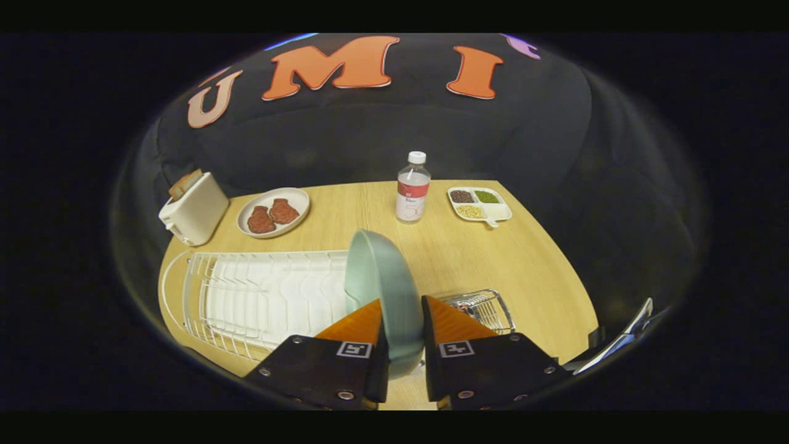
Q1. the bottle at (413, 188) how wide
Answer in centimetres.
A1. Around 6.1 centimetres across.

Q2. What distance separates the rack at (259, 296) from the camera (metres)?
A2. Its depth is about 0.280 metres.

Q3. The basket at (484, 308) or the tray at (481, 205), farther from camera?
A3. The tray is the more distant one.

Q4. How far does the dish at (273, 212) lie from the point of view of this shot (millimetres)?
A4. The camera is 430 millimetres from the dish at (273, 212).

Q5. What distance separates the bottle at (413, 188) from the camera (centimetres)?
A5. Close to 37.7 centimetres.

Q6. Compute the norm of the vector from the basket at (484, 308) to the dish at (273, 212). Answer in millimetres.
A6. 513 millimetres

